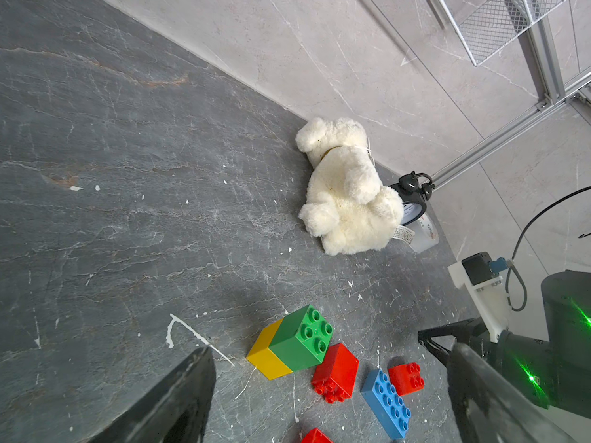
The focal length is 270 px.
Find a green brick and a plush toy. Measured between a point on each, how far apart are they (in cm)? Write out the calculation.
Green brick: pixel (298, 345), depth ≈ 21.3 cm
Plush toy: pixel (351, 212), depth ≈ 39.0 cm
Offset across the image ≈ 11.6 cm
Depth offset = 39.0 − 21.3 = 17.7 cm
Distance = √(offset across the image² + depth offset²) = √(11.6² + 17.7²) = 21.2 cm
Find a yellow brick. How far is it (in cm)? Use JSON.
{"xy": [261, 357], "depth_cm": 24.0}
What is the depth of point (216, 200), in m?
0.313
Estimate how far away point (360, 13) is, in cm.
46.0
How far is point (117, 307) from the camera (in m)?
0.204
